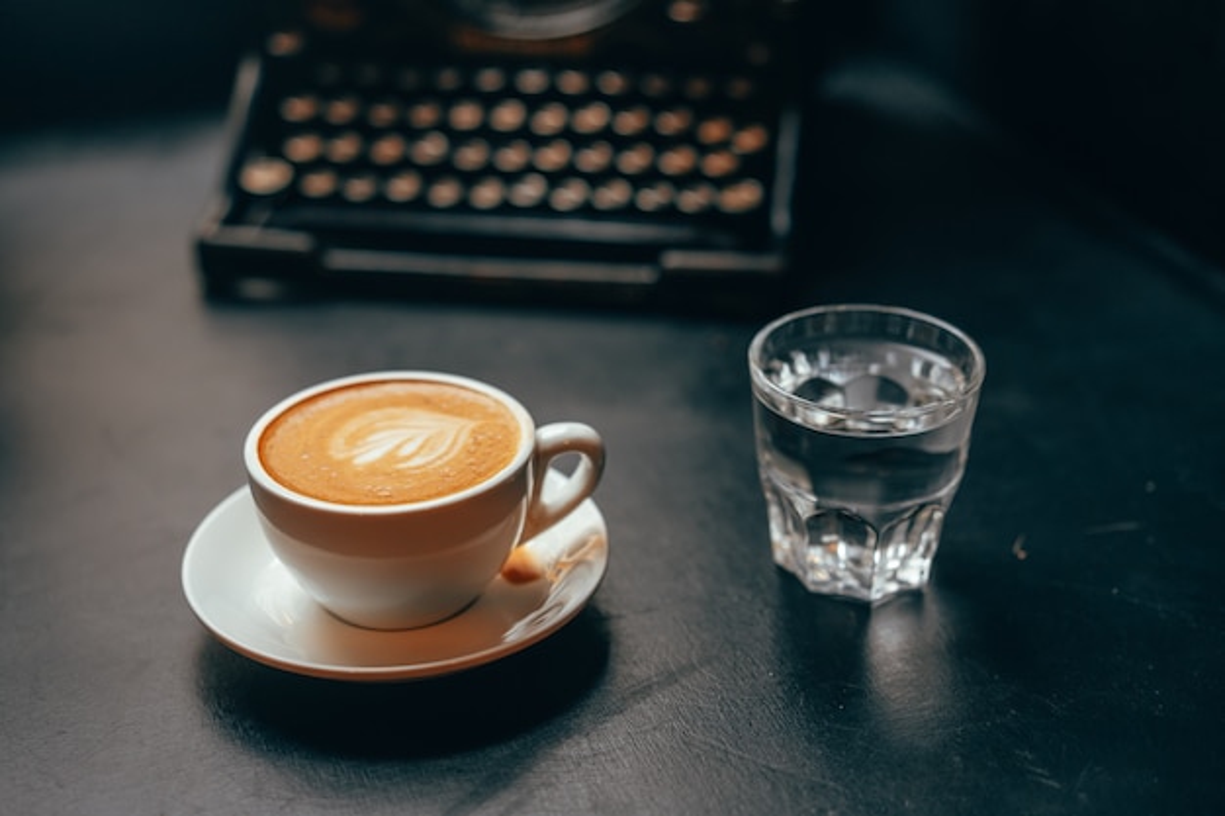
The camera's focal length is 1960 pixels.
What's the actual width across the glass of water at 860,443?
[A] 10.6 centimetres [B] 4.9 centimetres [C] 7.2 centimetres
[C]

Determine whether the white saucer at 382,656 or the typewriter keyboard at 513,141 is larger by longest dimension.
[A] the typewriter keyboard [B] the white saucer
[A]

In the real world, how wide is the white ceramic cup at 421,533?
[A] 7.4 centimetres [B] 5.1 centimetres [C] 10.6 centimetres [D] 15.4 centimetres
[C]

Who's farther from the camera here, the white saucer at 382,656 or the typewriter keyboard at 513,141?
[A] the typewriter keyboard [B] the white saucer
[A]

Report the depth value at the glass of water at 860,443.
[A] 344.0 centimetres [B] 197.8 centimetres [C] 113.7 centimetres [D] 65.4 centimetres
[D]

how far away is the white ceramic cup at 421,533 from the camera in this shot
[A] 61.0 centimetres [B] 29.7 centimetres [C] 14.5 centimetres [D] 7.1 centimetres
[A]

